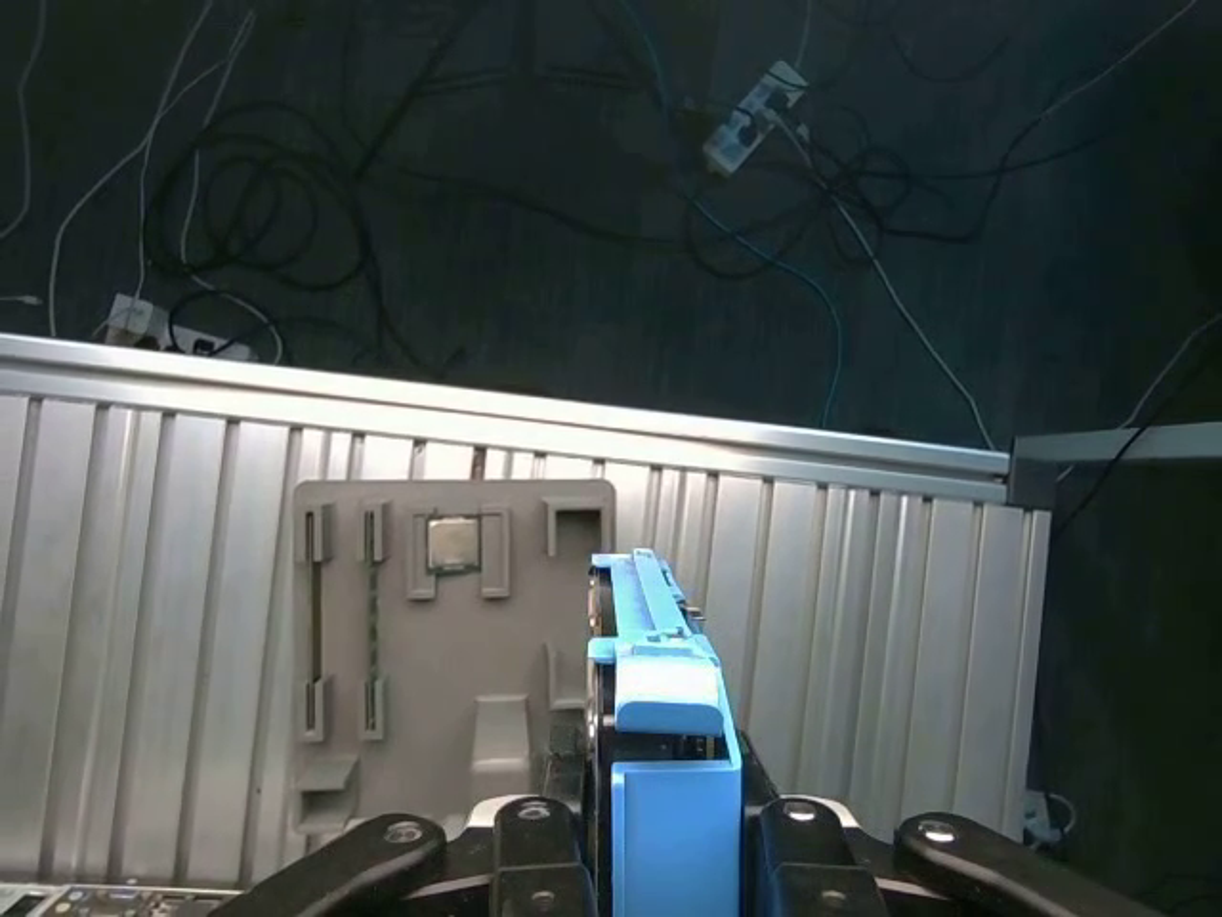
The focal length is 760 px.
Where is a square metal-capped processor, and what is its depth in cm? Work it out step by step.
Pixel: (451, 533)
Endpoints: (453, 516), (453, 572)
Size in pixels = 572 − 516 = 56 px
Physical size ≈ 3.6 cm
Distance from the camera = focal length × physical size / size in pixels = 760 × 3.6 / 56 = 48.9 cm
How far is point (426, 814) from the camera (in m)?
0.487
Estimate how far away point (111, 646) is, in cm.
47.4
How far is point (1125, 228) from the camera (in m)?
1.481
